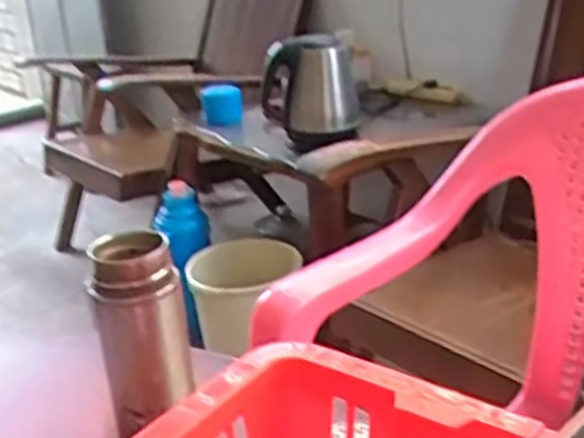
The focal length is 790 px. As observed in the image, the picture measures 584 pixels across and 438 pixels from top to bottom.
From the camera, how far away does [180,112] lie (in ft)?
5.550

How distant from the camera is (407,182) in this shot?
1265mm

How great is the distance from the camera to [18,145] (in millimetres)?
2681

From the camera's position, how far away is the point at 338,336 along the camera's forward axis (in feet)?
3.977

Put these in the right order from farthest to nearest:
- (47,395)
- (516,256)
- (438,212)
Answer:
(516,256)
(438,212)
(47,395)

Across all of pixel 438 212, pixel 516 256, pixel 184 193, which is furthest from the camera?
pixel 184 193

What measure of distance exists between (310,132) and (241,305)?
0.335 metres

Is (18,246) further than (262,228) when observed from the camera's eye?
Yes

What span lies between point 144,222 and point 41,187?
21.95 inches

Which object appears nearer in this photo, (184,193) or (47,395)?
(47,395)

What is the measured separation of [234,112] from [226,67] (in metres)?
0.458

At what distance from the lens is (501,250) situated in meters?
1.394

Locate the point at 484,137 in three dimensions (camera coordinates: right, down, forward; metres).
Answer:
(0.210, -0.089, 0.853)

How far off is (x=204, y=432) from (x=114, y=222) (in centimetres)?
165.3

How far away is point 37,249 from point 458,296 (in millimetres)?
1255

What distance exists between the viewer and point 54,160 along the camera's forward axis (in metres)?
1.964

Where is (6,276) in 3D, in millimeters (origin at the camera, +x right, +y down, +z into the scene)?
(-718, 145, 1986)

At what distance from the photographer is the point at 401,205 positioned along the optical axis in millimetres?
1314

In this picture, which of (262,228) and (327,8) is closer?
(262,228)

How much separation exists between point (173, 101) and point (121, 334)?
3.920 ft

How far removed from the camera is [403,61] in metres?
1.790

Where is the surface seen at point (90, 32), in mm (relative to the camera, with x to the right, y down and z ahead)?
(-623, -577, 2436)

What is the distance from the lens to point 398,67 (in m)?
1.833
